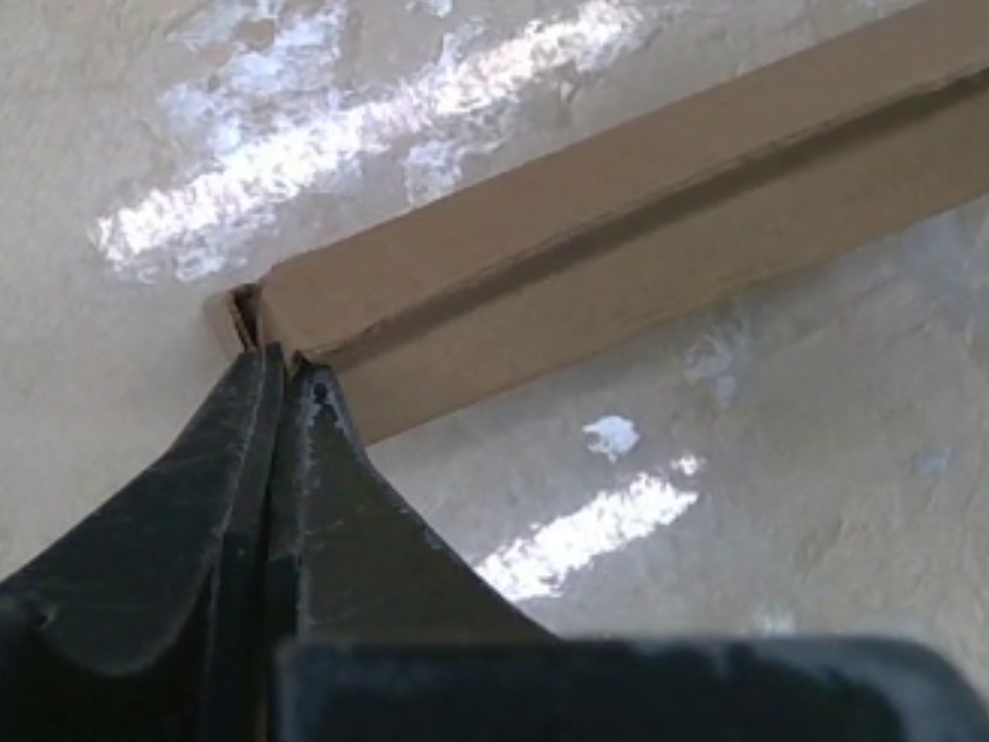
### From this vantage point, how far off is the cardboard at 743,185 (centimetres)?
15.9 centimetres.

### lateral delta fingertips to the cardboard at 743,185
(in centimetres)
6.1 centimetres right.

